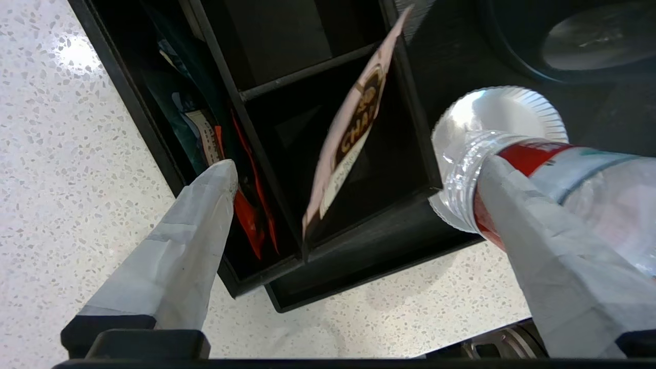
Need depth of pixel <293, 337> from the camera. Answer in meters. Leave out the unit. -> 0.282
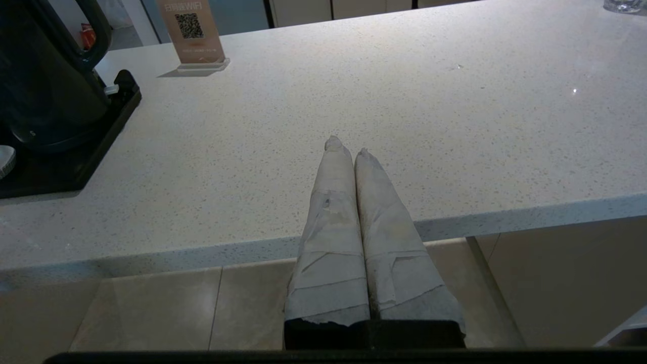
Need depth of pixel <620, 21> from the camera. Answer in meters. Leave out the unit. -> 0.540
